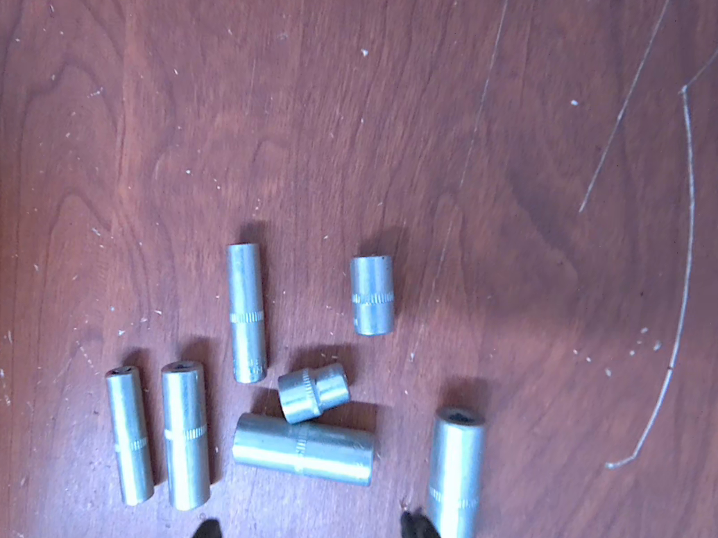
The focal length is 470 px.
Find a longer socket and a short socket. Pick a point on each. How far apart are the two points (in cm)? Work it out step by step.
Longer socket: pixel (241, 256), depth ≈ 15.7 cm
Short socket: pixel (311, 391), depth ≈ 15.3 cm
Gap in the image plane ≈ 4.8 cm
Depth gap = 15.7 - 15.3 = 0.4 cm
Total distance = √(gap in the image plane² + depth gap²) = √(4.8² + 0.4²) = 4.8 cm
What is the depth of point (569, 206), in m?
0.147
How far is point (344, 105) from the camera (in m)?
0.156
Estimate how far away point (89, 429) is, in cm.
18.4
